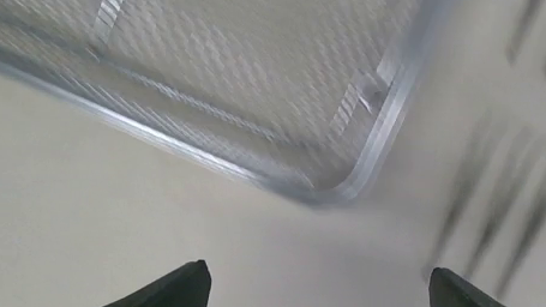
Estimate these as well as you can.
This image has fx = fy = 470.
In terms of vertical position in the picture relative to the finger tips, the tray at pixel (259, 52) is further up.
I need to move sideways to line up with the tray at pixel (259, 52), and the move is 4.3 centimetres to the left.
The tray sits 28.4 centimetres from the camera.
